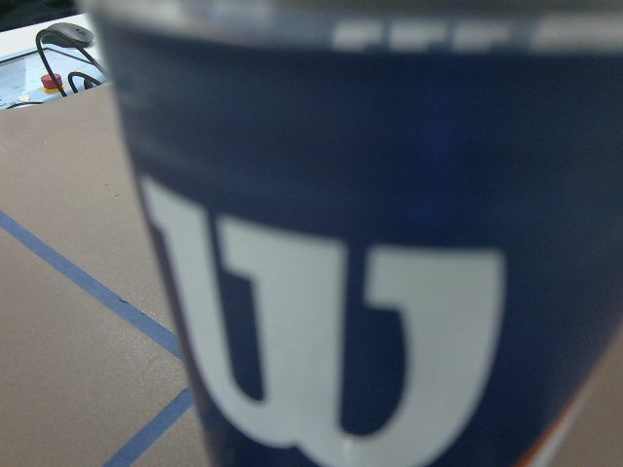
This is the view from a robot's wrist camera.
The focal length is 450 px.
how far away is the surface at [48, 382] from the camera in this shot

Around 243 mm.

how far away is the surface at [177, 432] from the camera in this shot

Around 225 mm.

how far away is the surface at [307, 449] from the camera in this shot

Around 137 mm.

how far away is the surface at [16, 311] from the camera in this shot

Around 280 mm.

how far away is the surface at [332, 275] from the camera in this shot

Around 132 mm.

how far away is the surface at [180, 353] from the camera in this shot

Around 255 mm.

